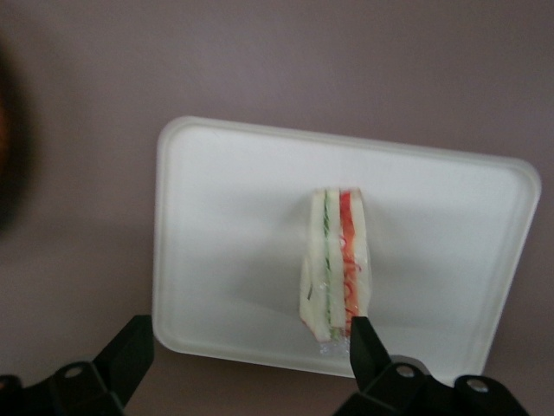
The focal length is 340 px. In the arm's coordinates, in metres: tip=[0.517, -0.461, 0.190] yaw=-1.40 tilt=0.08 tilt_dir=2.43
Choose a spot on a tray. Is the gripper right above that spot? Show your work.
Tray: pixel (448, 214)
Going straight down, the gripper lands at: (278, 223)
Error right in the picture: about 0.171 m
Error up in the picture: about 0.009 m
Picture right, in the arm's axes = (cos(yaw), sin(yaw)) = (cos(-1.40), sin(-1.40)) = (0.170, -0.985)
Picture up, in the arm's axes = (-sin(yaw), cos(yaw)) = (0.985, 0.170)
Move = error right * picture right + error up * picture up = 0.171 * (0.170, -0.985) + 0.009 * (0.985, 0.170) = (0.038, -0.167) m
Goal = tip + move = (0.517, -0.461) + (0.038, -0.167) = (0.555, -0.628) m
Distance to move = sqrt(0.038^2 + (-0.167)^2) = 0.171 m
Lined up (within 0.02 m)? 0.171 >= 0.02, so no
